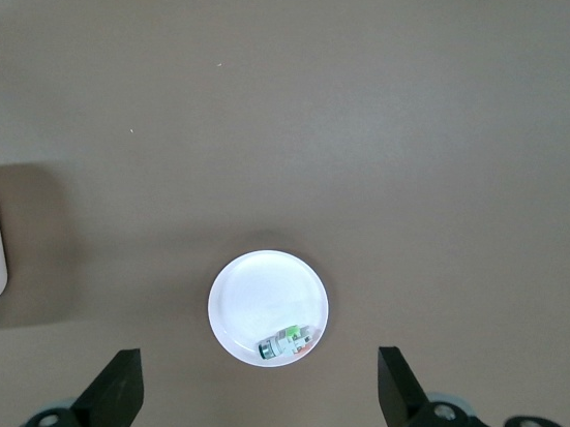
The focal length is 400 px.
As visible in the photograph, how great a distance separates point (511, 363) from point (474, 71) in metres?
0.45

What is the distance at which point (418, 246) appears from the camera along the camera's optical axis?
61.2 centimetres

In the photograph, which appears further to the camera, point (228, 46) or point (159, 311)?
point (159, 311)

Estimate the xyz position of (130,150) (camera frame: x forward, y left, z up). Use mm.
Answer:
(609, 235, 96)

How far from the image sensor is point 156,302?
631 mm

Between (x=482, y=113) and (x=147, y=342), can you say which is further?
(x=147, y=342)

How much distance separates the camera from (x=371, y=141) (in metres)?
0.60

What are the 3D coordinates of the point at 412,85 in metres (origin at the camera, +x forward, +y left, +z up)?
(0.589, -0.189, 0.190)

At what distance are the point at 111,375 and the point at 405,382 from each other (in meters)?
0.09

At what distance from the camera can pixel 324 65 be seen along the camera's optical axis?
1.934ft

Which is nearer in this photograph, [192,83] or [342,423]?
[192,83]

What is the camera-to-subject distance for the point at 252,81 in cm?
59.5

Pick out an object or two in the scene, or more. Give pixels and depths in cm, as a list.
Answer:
- pink plate [253,301]: 61.9 cm

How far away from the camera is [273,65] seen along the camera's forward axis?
0.59 m

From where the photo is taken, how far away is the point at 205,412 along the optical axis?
64.7 centimetres

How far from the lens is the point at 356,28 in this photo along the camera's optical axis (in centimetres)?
58.3

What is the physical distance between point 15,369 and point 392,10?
32.06 inches

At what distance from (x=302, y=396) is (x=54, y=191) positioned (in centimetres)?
50.6
